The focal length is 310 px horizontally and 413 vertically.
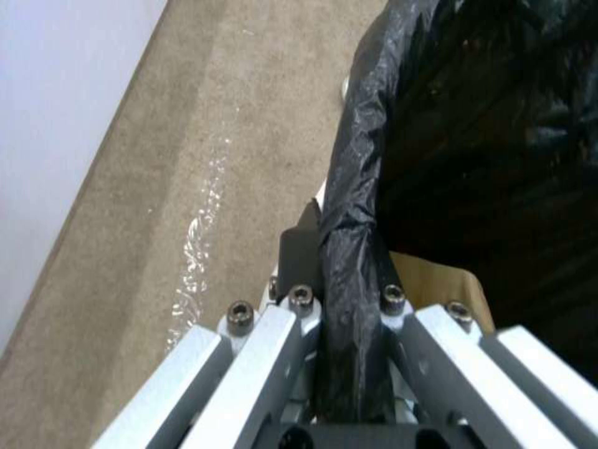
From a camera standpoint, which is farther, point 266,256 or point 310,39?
point 310,39

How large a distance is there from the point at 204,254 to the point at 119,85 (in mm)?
332

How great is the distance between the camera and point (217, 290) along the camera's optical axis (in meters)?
0.490

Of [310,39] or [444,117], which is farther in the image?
[310,39]

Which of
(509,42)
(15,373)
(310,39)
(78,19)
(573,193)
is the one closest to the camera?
(509,42)

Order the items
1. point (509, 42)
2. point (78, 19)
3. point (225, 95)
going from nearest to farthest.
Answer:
point (509, 42) → point (78, 19) → point (225, 95)

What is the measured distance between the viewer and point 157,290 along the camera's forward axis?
481 millimetres

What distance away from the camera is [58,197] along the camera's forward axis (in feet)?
1.577

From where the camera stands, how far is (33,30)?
1.333 ft

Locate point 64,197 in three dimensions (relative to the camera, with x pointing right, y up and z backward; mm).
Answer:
(-384, 33, -494)

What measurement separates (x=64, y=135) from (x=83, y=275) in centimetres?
16.9

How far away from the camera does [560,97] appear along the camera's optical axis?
17.3cm

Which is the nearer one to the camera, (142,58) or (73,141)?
(73,141)

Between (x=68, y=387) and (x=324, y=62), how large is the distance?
681 millimetres

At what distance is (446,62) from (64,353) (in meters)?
0.536

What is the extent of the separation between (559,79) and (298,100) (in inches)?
21.68

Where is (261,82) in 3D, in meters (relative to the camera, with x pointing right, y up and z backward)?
(-0.085, 0.241, -0.691)

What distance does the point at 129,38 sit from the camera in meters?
0.621

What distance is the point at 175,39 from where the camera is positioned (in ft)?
2.376

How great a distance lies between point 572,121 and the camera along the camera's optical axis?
17.5 cm

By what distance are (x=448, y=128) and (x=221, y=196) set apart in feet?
1.456

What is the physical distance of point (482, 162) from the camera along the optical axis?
195mm

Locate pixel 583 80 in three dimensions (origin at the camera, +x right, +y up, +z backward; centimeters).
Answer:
(15.5, 5.9, -16.6)
